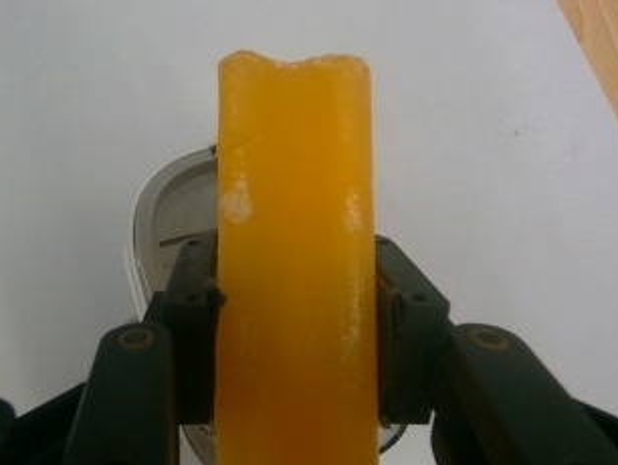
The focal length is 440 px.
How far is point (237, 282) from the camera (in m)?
0.085
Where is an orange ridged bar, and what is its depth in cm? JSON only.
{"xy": [297, 413], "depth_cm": 8.2}
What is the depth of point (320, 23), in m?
0.228
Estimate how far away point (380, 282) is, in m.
0.085
